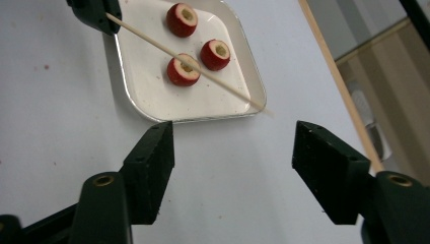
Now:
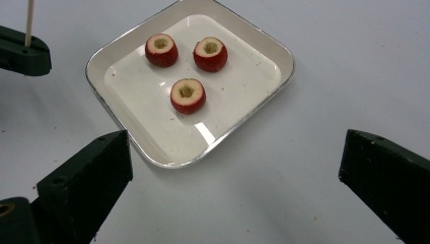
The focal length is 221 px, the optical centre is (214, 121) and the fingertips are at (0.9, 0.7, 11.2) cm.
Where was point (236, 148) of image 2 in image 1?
[193, 135]
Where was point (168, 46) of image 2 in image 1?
[192, 22]
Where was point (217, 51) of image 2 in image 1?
[224, 57]
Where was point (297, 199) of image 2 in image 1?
[215, 198]
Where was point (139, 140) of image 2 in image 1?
[123, 72]
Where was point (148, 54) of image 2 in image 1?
[172, 14]
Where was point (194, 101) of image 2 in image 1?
[189, 77]
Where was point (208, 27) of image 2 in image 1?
[220, 34]
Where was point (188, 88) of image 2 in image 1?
[188, 65]
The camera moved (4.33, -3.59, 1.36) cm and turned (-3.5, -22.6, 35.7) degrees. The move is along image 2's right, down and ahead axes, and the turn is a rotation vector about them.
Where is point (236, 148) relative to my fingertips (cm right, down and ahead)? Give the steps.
In image 1: (193, 135)
Lens distortion: small
With the camera's turn undone = (193, 135) rotated by (3.5, 22.6, -35.7) degrees = (285, 105)
Parallax in x = 285 − 236 = 49 px
Pixels from centre = 285 − 214 = 71 px
Depth = (focal length × move right − pixels from centre × move ahead) ÷ parallax = (221 × 4.33 − 71 × 1.36) ÷ 49 = (956.93 − 96.56) ÷ 49 = 860.37 ÷ 49 = 17.6 cm
Right of the camera = (x − centre x) × depth ÷ focal length = (236 − 214) × 17.6 ÷ 221 = 1.8 cm
Down from the camera = (y − centre y) × depth ÷ focal length = (148 − 121) × 17.6 ÷ 221 = 2.2 cm
From the fingertips = (right, down, depth) − fingertips = (1.8, 2.2, 17.6) − (0.9, 0.7, 11.2) = (0.9, 1.5, 6.4) cm
Between the fingers? no
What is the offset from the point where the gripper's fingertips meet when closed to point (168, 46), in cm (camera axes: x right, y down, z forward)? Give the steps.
In image 1: (192, 22)
Lens distortion: small
With the camera's turn undone = (192, 22) rotated by (3.5, 22.6, -35.7) degrees = (216, 13)
Parallax in x = 216 − 168 = 48 px
Pixels from centre = 216 − 214 = 2 px
Depth = (focal length × move right − pixels from centre × move ahead) ÷ parallax = (221 × 4.33 − 2 × 1.36) ÷ 48 = (956.93 − 2.72) ÷ 48 = 954.21 ÷ 48 = 19.9 cm
Right of the camera = (x − centre x) × depth ÷ focal length = (168 − 214) × 19.9 ÷ 221 = -4.1 cm
Down from the camera = (y − centre y) × depth ÷ focal length = (46 − 121) × 19.9 ÷ 221 = -6.8 cm
From the fingertips = (right, down, depth) − fingertips = (-4.1, -6.8, 19.9) − (0.9, 0.7, 11.2) = (-5.0, -7.5, 8.7) cm
Between the fingers? no
